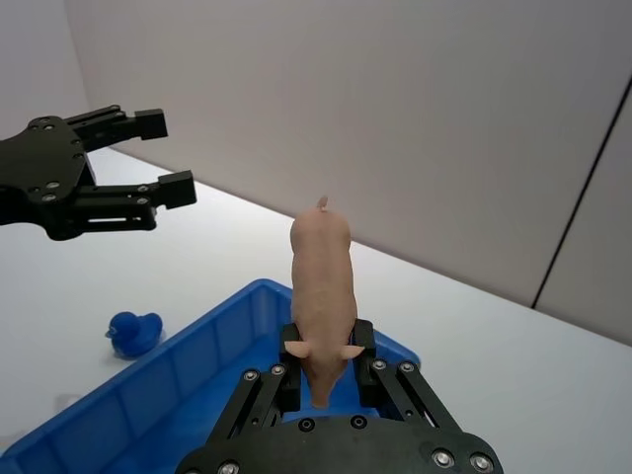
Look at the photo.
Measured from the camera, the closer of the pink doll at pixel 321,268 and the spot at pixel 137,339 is the pink doll at pixel 321,268.
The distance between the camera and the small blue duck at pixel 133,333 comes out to 38 centimeters.
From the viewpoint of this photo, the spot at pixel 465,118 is 44 centimeters away.
